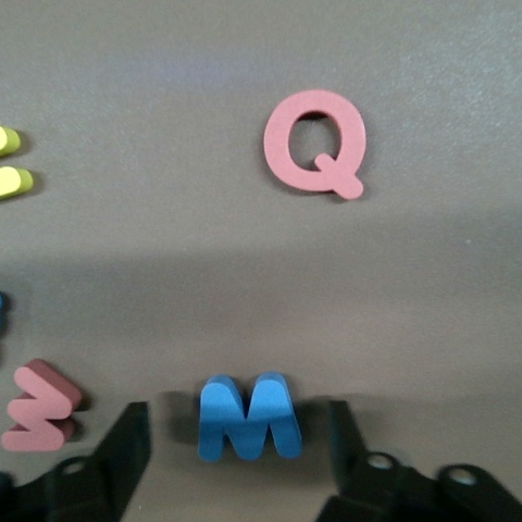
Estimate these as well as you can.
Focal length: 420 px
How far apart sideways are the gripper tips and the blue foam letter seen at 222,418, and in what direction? Left by 0.5 cm
